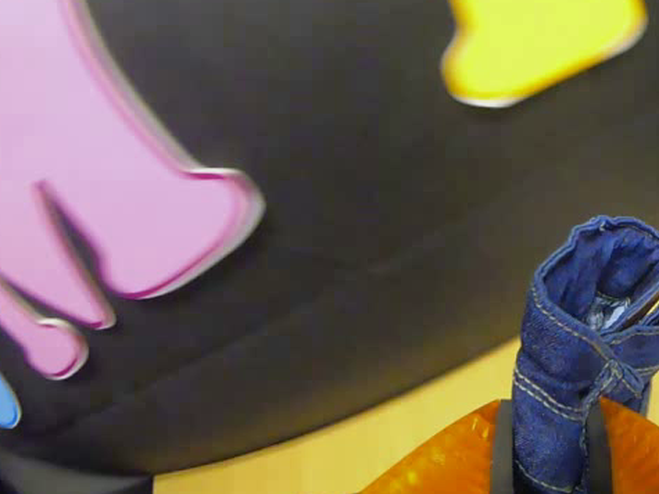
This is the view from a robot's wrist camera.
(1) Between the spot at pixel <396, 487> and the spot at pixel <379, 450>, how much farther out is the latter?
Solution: The spot at pixel <379, 450> is farther by 0.363 m.
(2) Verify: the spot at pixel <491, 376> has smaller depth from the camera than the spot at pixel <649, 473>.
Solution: No
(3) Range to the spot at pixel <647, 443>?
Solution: Around 0.085 m.
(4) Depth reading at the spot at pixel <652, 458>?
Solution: The spot at pixel <652, 458> sits about 0.079 m away.
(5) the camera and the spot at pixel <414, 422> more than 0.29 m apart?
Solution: Yes
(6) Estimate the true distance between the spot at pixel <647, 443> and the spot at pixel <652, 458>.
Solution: It's about 0.008 m.
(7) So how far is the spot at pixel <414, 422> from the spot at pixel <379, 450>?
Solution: The distance is about 0.057 m.
